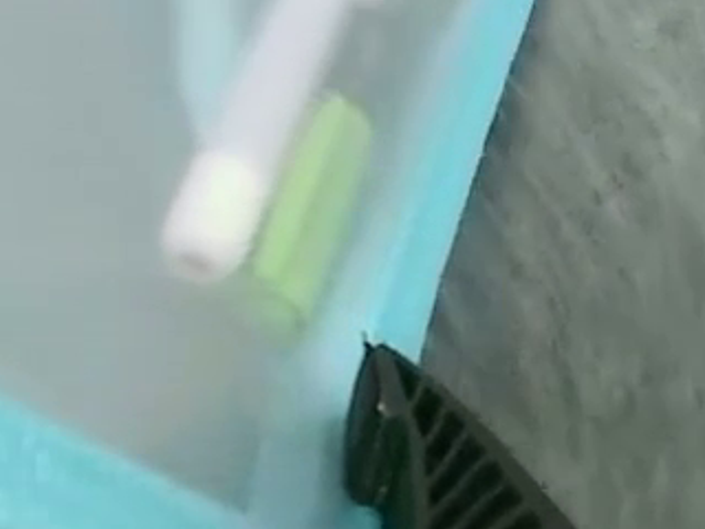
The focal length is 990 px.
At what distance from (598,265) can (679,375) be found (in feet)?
0.10

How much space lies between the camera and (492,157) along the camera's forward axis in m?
0.21

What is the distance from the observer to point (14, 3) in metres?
0.13

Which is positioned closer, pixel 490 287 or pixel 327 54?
pixel 327 54

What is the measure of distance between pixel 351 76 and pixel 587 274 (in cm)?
7.5

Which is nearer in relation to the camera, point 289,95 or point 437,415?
point 437,415

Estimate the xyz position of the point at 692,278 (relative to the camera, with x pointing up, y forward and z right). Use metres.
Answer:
(-0.003, 0.219, 0.076)

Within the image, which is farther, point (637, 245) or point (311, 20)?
point (637, 245)

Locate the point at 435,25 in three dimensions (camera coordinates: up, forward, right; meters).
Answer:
(0.044, 0.184, 0.015)

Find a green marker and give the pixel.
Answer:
[311,201]

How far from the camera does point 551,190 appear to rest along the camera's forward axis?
21.3 cm

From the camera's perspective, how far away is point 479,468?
0.11 metres

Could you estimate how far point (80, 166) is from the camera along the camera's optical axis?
0.13m

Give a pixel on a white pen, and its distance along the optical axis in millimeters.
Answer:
(287, 47), 161 millimeters

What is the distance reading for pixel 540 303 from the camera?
0.682ft

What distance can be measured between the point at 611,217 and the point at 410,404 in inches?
4.36

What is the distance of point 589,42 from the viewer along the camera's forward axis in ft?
0.73

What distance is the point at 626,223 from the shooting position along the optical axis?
8.54 inches

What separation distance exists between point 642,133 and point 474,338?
0.06 metres
